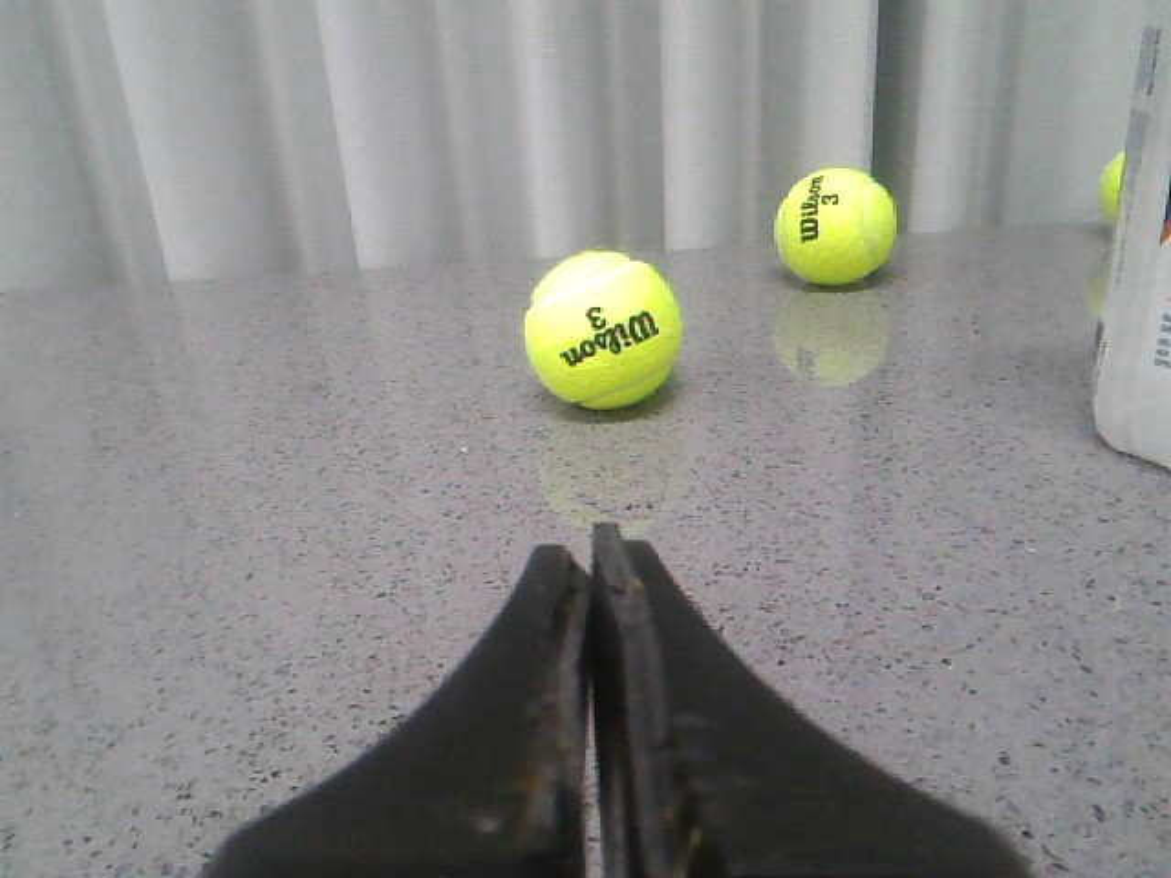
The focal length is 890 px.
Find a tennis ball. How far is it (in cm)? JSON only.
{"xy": [604, 321], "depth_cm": 36.0}
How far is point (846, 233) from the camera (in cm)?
49.8
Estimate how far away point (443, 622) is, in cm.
26.1
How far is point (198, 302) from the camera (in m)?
0.619
